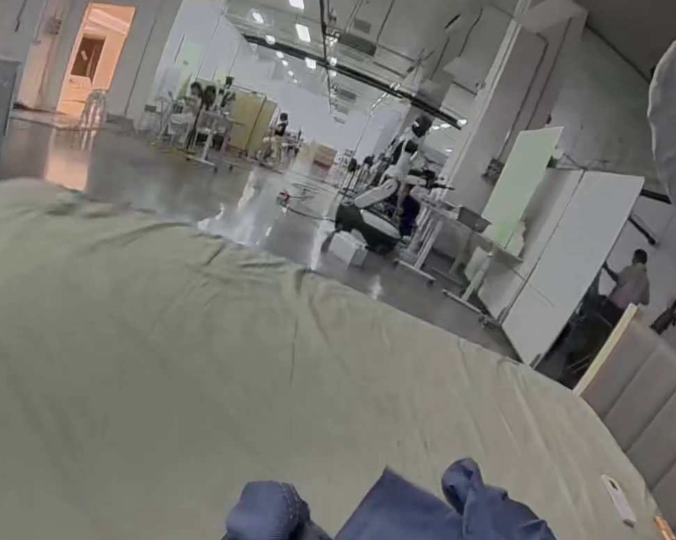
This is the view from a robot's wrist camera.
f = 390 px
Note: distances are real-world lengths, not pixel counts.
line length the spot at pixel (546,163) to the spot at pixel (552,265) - 1.22 metres
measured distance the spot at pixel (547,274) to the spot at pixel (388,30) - 6.04 metres
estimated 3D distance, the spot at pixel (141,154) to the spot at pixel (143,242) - 4.37 metres
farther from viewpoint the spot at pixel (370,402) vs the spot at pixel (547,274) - The spot at pixel (547,274)
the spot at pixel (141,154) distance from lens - 4.40 metres
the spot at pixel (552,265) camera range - 3.21 metres
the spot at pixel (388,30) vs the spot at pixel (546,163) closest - The spot at pixel (546,163)
